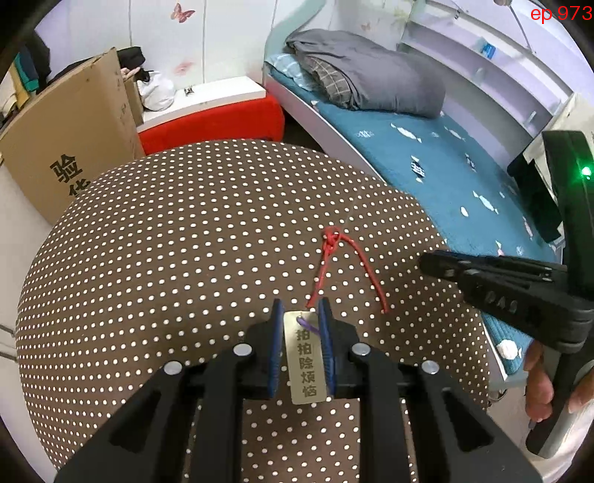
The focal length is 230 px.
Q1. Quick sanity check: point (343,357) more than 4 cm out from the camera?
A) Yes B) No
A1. A

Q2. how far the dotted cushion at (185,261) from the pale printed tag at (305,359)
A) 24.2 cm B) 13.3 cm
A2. B

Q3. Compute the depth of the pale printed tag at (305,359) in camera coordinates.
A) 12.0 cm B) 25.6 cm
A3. A

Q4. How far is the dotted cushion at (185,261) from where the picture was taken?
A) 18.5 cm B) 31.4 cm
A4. A

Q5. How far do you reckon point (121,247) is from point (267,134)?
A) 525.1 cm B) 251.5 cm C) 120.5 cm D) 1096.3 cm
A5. C

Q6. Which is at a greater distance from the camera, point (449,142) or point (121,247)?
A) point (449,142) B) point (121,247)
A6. A

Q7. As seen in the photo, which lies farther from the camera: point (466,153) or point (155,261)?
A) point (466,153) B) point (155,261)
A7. A

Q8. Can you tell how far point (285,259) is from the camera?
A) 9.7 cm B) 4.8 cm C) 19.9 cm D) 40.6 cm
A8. C

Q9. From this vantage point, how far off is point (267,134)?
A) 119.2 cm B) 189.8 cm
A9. A

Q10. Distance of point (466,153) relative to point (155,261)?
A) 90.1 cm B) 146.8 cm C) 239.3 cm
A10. B

